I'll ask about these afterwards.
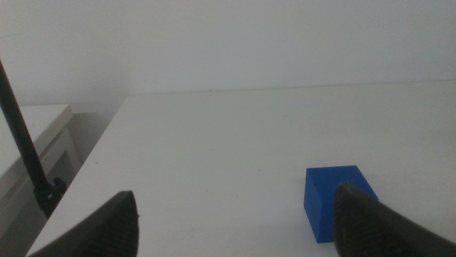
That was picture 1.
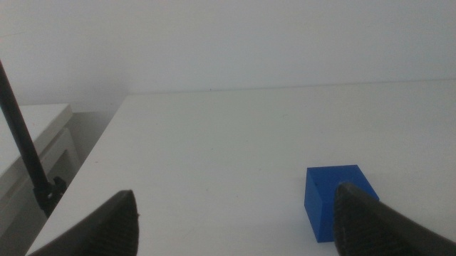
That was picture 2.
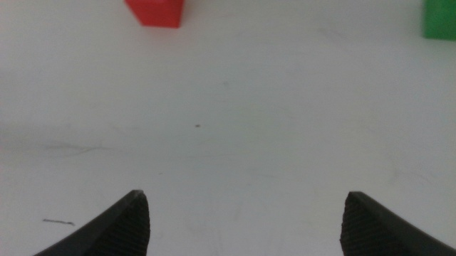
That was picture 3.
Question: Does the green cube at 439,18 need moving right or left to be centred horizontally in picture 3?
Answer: Left

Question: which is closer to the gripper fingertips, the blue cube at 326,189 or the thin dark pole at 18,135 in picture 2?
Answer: The blue cube

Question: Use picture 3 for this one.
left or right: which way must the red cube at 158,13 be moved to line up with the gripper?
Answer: Right

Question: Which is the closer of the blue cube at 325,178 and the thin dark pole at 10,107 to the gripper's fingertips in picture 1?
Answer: The blue cube

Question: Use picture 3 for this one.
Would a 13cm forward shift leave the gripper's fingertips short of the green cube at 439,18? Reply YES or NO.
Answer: YES

